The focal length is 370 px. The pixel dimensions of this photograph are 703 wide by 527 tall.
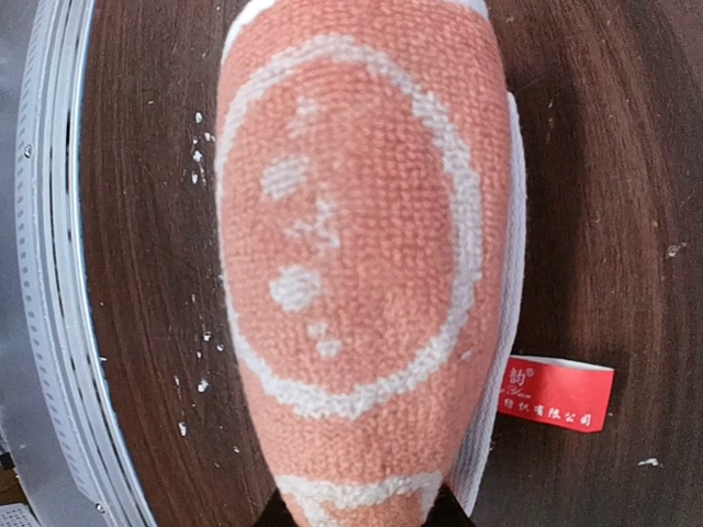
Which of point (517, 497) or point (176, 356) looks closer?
point (517, 497)

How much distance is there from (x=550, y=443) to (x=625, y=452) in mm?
25

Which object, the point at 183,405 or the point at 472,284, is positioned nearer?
the point at 472,284

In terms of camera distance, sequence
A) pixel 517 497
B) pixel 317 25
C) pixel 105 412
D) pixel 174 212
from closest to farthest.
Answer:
pixel 317 25 < pixel 517 497 < pixel 174 212 < pixel 105 412

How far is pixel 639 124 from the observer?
0.071 metres

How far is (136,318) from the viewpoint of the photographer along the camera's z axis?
14.9 centimetres

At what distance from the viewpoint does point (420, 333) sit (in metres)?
0.047

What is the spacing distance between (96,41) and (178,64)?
100 mm

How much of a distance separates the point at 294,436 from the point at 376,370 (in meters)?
0.016

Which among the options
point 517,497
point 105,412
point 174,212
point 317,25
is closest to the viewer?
point 317,25

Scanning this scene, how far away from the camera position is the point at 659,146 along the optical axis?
0.069 meters

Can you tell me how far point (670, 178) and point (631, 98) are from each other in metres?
0.023

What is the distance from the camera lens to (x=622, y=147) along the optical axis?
0.074 metres

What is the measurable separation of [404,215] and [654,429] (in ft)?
0.323

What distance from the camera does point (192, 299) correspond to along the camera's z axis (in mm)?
132

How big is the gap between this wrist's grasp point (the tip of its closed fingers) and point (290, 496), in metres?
0.042

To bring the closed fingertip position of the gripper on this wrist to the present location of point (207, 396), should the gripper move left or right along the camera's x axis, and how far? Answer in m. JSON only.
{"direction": "left", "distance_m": 0.062}

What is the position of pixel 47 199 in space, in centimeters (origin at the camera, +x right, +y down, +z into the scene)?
(-20.2, -4.0, 18.2)

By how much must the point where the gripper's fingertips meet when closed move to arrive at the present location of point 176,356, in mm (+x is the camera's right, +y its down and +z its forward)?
(-77, -15, 48)

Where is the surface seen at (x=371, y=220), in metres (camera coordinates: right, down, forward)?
(0.002, -0.005, 0.045)

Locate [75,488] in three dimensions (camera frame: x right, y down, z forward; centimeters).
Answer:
(-26.2, 21.1, 23.1)

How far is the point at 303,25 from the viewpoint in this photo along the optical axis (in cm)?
4.3

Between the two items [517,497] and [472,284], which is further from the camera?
[517,497]

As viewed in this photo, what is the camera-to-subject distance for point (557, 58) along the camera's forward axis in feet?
0.254

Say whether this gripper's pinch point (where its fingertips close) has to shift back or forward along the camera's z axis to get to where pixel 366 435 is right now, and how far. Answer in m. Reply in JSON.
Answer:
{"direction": "back", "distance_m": 0.045}

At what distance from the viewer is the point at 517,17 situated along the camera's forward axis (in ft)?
0.261
